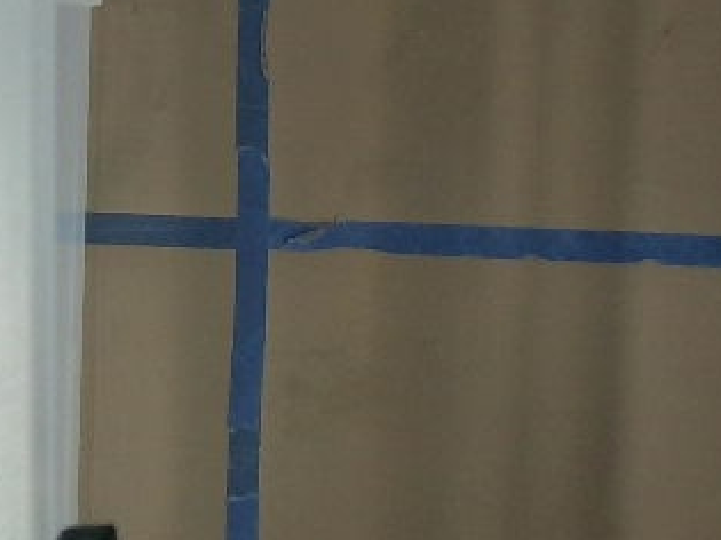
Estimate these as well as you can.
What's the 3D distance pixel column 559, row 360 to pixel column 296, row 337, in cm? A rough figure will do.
8 centimeters

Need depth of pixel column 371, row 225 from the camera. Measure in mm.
332 millimeters

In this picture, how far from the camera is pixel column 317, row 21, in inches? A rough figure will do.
13 inches

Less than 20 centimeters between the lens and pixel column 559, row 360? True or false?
false

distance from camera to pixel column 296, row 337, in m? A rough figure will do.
0.34 meters

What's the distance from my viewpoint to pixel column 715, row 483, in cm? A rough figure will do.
34 centimeters

